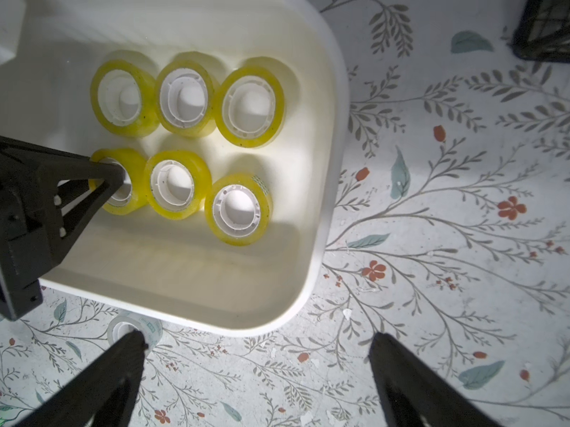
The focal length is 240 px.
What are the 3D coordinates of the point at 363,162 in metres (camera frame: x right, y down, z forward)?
(0.053, -0.033, 0.172)

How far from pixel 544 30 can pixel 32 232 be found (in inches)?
11.02

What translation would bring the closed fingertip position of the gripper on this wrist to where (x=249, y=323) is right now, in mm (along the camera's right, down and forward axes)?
(-12, 10, 43)

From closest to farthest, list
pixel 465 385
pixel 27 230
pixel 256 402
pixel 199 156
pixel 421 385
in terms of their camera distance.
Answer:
pixel 421 385, pixel 27 230, pixel 199 156, pixel 465 385, pixel 256 402

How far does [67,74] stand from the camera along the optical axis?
0.573 feet

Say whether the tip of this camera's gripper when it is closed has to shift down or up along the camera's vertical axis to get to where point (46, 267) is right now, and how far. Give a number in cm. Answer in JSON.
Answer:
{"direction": "up", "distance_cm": 2.3}

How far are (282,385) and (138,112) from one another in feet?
0.804

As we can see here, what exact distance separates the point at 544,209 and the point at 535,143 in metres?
0.040

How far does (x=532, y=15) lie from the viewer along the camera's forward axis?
0.472 ft

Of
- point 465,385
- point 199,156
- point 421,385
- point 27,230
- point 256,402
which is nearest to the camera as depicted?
point 421,385

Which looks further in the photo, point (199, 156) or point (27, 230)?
point (199, 156)

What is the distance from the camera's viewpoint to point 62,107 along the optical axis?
0.181m

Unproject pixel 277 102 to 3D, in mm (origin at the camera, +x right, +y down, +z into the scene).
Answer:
(-6, -66, 150)

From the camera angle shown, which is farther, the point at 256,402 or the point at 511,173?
the point at 256,402

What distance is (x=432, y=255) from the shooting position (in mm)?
182

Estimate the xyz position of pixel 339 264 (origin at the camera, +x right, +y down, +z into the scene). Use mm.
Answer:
(40, 37, 191)

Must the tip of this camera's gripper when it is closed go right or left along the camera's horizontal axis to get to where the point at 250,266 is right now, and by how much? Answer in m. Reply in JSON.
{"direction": "left", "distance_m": 0.019}

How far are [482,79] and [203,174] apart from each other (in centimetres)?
18.6

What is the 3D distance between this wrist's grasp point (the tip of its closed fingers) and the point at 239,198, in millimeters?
110

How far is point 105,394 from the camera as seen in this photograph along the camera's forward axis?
68 mm

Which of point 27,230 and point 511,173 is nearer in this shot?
point 27,230

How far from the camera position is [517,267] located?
178 millimetres

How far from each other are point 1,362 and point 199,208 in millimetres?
343

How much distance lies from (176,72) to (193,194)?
0.077 metres

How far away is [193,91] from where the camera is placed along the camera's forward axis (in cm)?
16.5

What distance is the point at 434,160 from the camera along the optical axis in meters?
0.168

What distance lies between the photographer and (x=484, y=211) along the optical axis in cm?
17.2
